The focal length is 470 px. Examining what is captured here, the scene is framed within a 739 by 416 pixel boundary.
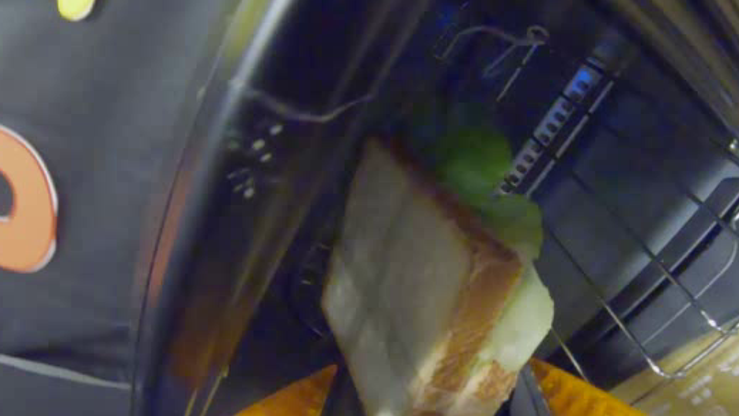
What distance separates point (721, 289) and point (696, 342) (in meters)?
0.026

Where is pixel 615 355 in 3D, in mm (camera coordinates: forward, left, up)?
(175, -106, -76)

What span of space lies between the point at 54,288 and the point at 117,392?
282 mm

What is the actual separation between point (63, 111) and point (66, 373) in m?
0.578

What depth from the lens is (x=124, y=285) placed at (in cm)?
63.3

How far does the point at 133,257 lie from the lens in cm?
60.5

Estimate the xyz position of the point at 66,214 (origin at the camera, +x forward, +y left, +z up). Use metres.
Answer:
(0.551, 0.425, -0.012)

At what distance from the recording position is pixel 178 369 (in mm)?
93

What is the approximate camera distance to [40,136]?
487mm

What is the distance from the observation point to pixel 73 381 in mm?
701

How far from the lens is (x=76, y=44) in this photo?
1.435 ft

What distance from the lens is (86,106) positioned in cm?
48.0

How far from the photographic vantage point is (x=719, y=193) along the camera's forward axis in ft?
0.446

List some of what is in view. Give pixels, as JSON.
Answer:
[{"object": "sandwich", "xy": [433, 311]}, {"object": "wire rack", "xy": [711, 268]}]
